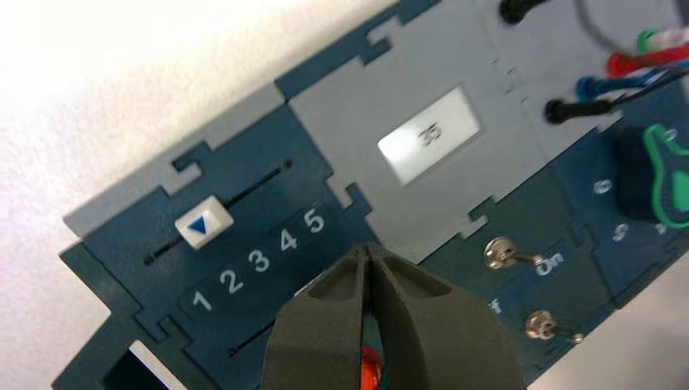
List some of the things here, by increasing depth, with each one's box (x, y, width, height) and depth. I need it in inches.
- small display screen: [378, 88, 102, 97], 6.7 in
- black cable plug: [544, 99, 72, 25], 7.2 in
- green and black knob: [615, 124, 74, 105], 7.2 in
- metal toggle switch: [484, 236, 60, 34], 7.3 in
- blue cable plug: [575, 61, 114, 41], 7.4 in
- red cable plug: [606, 46, 83, 32], 7.5 in
- green cable plug: [637, 28, 22, 26], 7.5 in
- metal toggle switch: [525, 310, 59, 34], 7.7 in

